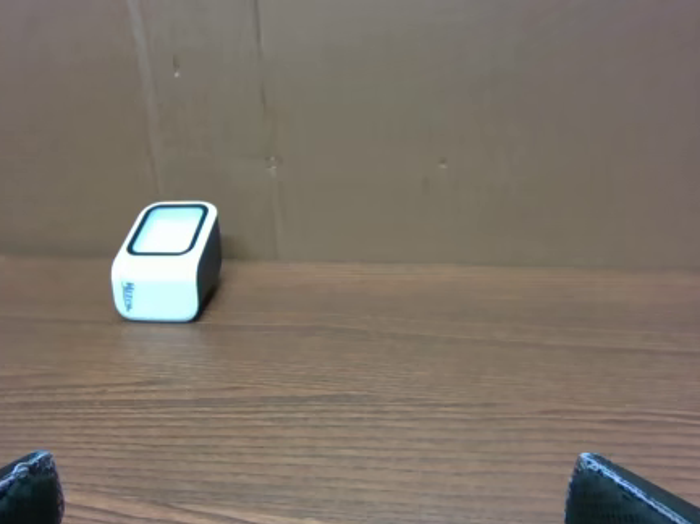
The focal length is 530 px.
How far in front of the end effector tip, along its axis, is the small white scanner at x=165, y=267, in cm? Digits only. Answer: 39.9
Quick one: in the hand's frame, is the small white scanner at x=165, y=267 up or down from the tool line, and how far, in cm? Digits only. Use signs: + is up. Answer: -12.2
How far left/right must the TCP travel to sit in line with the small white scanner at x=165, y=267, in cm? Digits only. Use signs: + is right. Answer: -14.3
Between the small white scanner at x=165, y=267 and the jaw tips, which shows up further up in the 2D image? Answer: the small white scanner at x=165, y=267
